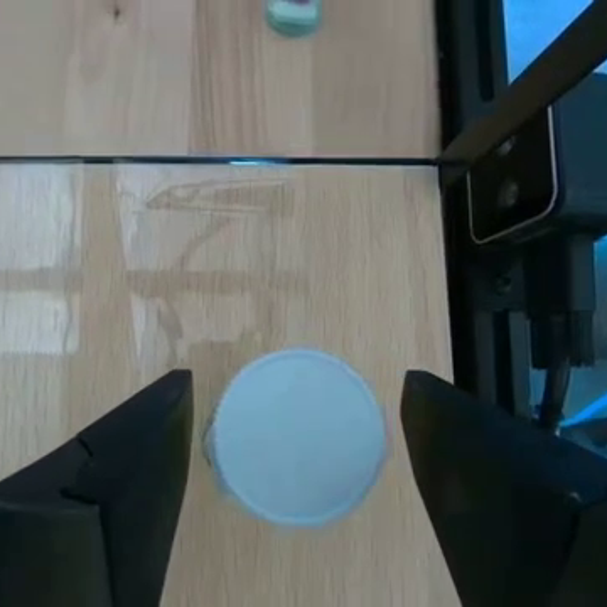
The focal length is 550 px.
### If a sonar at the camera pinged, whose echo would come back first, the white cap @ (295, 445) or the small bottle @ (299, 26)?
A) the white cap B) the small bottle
A

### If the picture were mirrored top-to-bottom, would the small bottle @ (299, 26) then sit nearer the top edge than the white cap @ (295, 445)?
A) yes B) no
B

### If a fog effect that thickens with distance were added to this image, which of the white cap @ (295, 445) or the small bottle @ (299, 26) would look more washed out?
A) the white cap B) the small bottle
B

